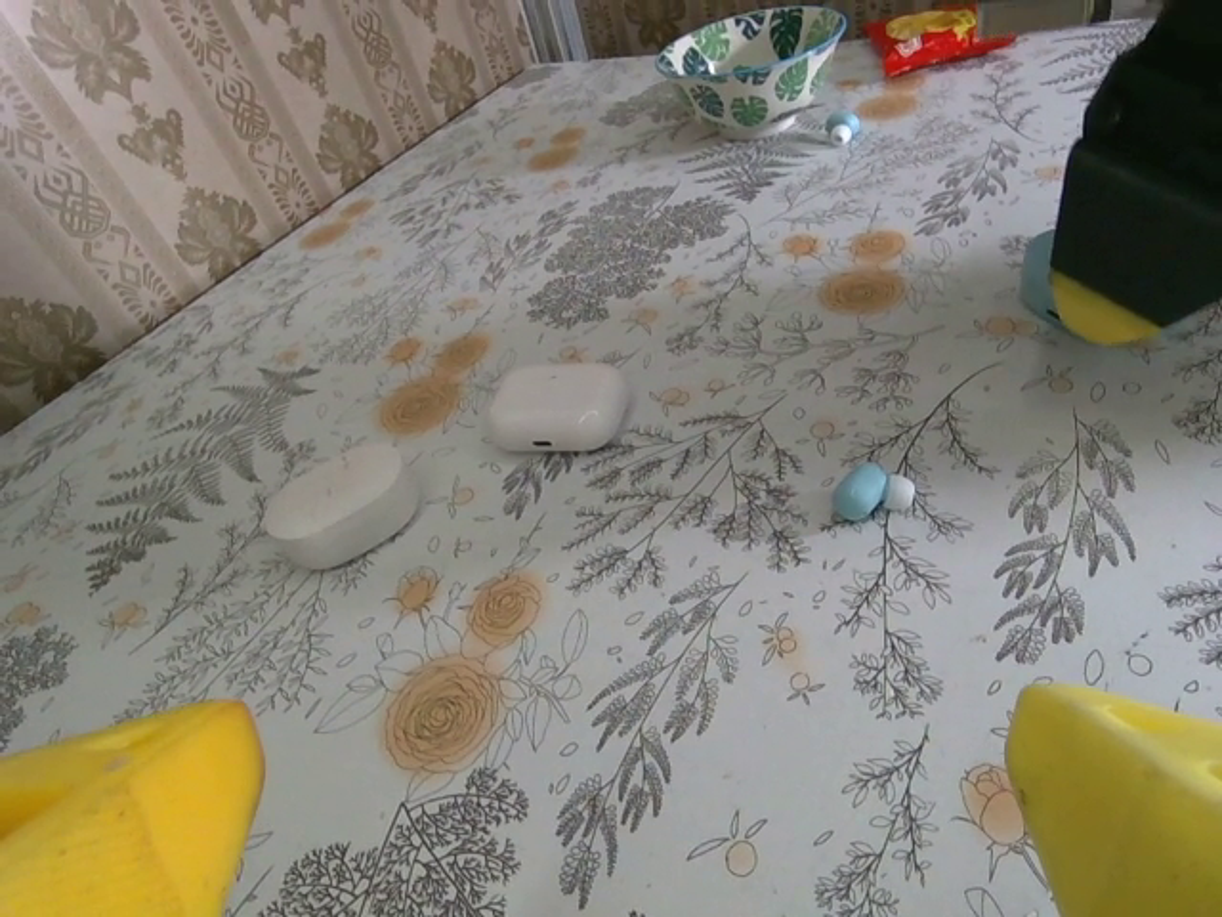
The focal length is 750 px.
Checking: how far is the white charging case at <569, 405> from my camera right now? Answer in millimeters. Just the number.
307
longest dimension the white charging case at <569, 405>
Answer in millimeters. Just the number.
59
